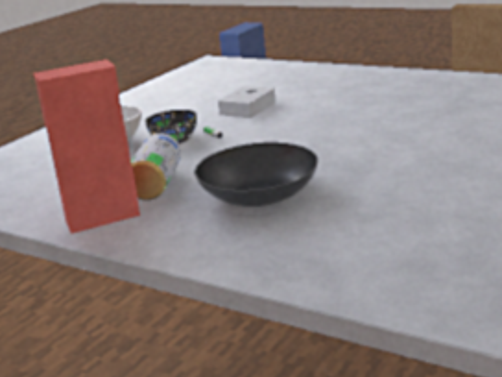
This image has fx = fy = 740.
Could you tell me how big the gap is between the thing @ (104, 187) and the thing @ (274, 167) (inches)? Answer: 3.4 inches
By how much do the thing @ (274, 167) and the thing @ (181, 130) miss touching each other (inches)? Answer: 6.9 inches
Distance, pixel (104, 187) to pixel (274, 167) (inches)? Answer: 10.6 inches
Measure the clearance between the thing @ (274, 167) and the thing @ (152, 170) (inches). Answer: 1.9 inches
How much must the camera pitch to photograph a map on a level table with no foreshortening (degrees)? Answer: 66°
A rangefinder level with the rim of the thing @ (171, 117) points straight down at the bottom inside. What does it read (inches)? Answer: 1.6 inches
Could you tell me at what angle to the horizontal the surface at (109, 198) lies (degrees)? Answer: 90°
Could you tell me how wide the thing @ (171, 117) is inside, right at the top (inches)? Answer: 3.8 inches
